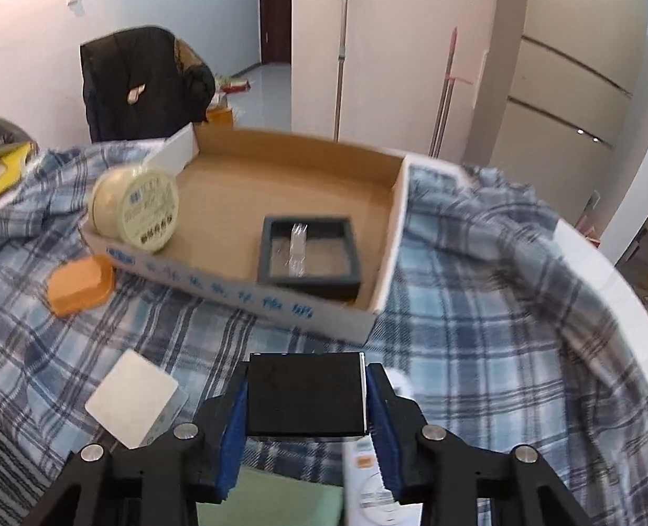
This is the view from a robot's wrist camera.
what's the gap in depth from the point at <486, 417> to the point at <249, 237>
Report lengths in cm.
9.1 cm.
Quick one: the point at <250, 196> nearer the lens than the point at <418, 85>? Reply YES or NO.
YES.
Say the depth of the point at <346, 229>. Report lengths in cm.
Depth: 24.3 cm.
